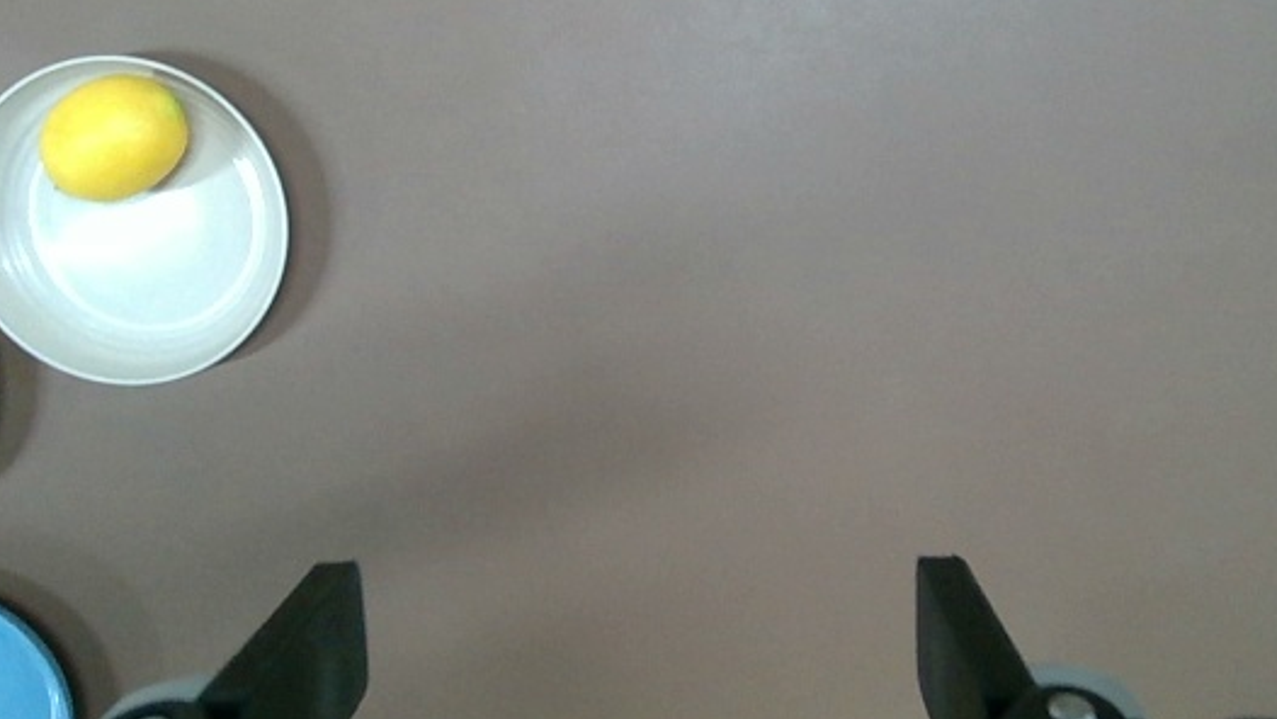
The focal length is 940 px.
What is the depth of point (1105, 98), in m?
0.582
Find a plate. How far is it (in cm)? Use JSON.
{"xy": [142, 287], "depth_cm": 58.0}
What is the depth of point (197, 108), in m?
0.567
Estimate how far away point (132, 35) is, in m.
0.571
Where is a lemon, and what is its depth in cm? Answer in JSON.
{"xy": [112, 139], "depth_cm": 52.7}
